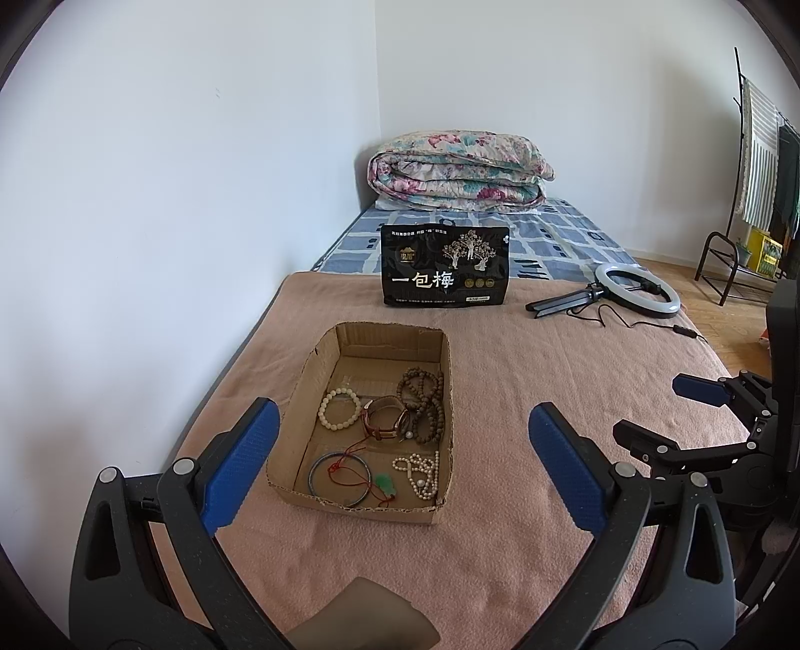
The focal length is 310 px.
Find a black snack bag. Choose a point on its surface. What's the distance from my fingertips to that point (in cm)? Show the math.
Where the fingertips would meet: at (401, 396), depth: about 13.1 cm
Black snack bag: at (431, 265), depth: about 54.6 cm
Forward = object depth - fingertip depth = 54.6 - 13.1 = 41.5 cm
Right of the fingertips: about 5.4 cm
Down from the fingertips: about -12.5 cm
Total distance = sqrt(forward^2 + right^2 + down^2) = sqrt(41.5^2 + 5.4^2 + (-12.5)^2) = 43.7 cm
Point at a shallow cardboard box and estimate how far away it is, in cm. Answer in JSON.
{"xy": [368, 357], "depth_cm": 46.2}
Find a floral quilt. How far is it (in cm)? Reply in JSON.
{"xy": [445, 170], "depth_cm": 109.0}
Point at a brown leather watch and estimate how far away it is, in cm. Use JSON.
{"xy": [376, 405], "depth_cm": 37.6}
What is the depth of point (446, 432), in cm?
30.4
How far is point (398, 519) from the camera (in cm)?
24.3
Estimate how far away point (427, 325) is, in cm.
53.5
